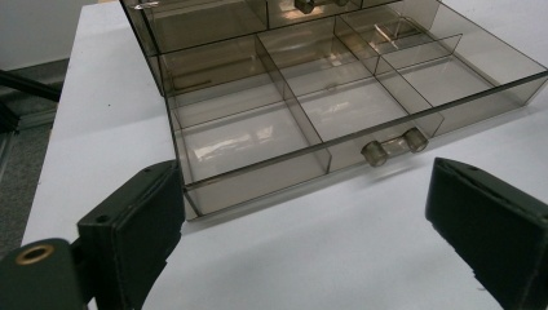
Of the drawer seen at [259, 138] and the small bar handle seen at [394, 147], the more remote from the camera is the drawer.
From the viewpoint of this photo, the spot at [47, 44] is 1109 mm away.
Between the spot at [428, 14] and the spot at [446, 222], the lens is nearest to the spot at [446, 222].
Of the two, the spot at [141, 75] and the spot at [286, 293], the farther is the spot at [141, 75].
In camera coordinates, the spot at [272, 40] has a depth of 203 mm.
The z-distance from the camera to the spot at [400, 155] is 166 mm.
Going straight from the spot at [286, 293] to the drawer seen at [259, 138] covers 91 mm.
